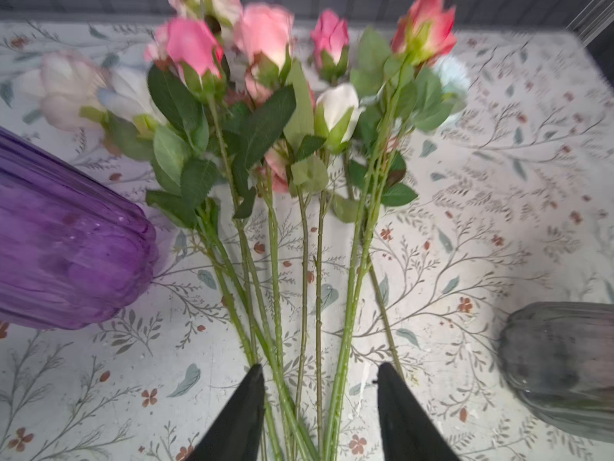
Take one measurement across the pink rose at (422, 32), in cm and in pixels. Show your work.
Real size ≈ 6.0 cm
Opposite edges: (396, 32), (451, 32)
Size in pixels = 451 - 396 = 55 px
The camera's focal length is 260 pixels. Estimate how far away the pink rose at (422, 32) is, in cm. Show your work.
Distance = focal length · real size / size in pixels = 260 · 6.0 / 55 = 28.4 cm
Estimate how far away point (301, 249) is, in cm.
26.4
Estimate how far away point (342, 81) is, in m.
0.349
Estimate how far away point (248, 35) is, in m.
0.226
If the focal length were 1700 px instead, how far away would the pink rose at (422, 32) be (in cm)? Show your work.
Distance = focal length · real size / size in pixels = 1700 · 6.0 / 55 = 185.5 cm
